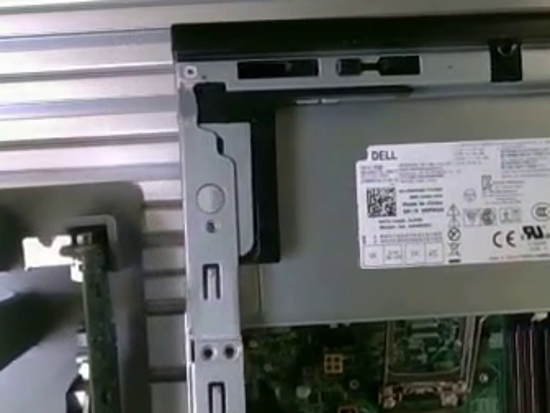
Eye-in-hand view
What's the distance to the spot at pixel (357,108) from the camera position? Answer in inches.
9.1 inches

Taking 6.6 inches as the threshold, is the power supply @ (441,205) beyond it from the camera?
yes

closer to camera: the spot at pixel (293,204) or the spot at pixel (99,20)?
the spot at pixel (293,204)

